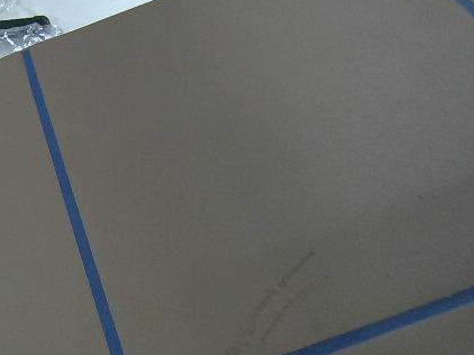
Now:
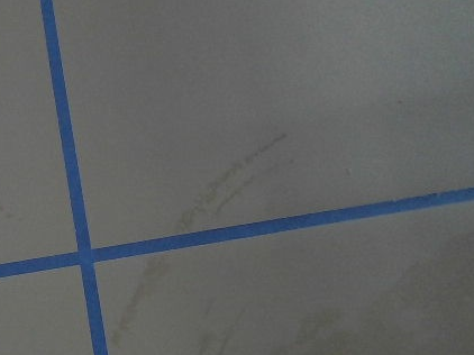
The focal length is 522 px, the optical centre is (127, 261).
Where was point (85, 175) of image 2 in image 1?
[123, 331]
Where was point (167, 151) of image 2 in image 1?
[199, 292]
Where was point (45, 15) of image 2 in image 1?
[65, 194]
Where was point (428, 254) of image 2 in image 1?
out of view
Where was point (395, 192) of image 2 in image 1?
[448, 287]
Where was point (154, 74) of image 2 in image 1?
[172, 224]
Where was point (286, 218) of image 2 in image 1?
[337, 336]
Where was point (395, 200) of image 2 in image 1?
[451, 295]
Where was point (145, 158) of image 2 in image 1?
[178, 303]
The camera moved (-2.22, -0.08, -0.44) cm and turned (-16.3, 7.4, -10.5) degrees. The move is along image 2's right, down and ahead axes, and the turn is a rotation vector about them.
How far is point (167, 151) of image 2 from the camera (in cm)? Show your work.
In image 1: (199, 292)
Lens distortion: small
Corrected for the turn = (199, 292) rotated by (16.3, -7.4, 10.5) degrees = (139, 149)
Shift in x = 139 - 167 = -28 px
Pixels from centre = 139 - 127 = 12 px
Depth = (focal length · move right - pixels from centre · move ahead) / shift = (522 · (-2.22) - 12 · (-0.44)) / (-28) = (-1158.84 - (-5.28)) / (-28) = -1153.56 / (-28) = 41.2 cm
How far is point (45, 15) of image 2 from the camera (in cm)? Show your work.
In image 1: (65, 194)
Lens distortion: small
Corrected for the turn = (65, 194) rotated by (16.3, -7.4, 10.5) degrees = (16, 11)
Shift in x = 16 - 45 = -29 px
Pixels from centre = 16 - 127 = -111 px
Depth = (focal length · move right - pixels from centre · move ahead) / shift = (522 · (-2.22) - (-111) · (-0.44)) / (-29) = (-1158.84 - 48.84) / (-29) = -1207.68 / (-29) = 41.6 cm
